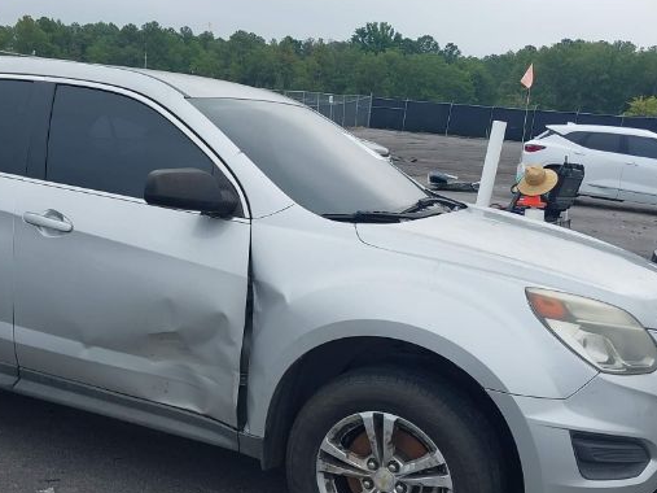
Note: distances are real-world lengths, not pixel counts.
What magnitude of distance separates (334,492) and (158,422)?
0.84m

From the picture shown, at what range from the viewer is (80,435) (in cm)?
467

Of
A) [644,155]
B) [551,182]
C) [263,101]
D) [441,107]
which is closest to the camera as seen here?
[263,101]

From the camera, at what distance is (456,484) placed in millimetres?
3251

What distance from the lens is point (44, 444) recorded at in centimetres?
451

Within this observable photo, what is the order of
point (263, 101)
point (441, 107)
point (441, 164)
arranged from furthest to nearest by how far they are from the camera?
point (441, 107) > point (441, 164) > point (263, 101)

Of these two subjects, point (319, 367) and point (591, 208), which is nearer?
point (319, 367)

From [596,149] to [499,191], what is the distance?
2727 mm

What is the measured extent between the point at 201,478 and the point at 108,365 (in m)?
0.80

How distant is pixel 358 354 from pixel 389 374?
22 centimetres

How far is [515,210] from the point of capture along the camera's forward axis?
8472mm

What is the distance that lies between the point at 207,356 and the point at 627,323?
1.60 meters

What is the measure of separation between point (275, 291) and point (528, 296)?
0.95 metres

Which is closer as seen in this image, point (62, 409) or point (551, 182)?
point (62, 409)

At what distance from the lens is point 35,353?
13.2 ft

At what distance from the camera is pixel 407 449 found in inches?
134

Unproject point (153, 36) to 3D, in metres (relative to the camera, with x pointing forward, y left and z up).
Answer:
(28.44, 5.47, 6.53)

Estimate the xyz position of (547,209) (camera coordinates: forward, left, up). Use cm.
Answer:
(865, -202, 34)

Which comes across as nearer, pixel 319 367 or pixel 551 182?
pixel 319 367

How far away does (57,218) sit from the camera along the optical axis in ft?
12.9

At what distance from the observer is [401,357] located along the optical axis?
3.47 meters

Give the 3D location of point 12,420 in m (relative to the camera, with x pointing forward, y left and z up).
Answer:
(4.80, 1.71, -0.94)

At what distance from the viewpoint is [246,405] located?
3.62 m
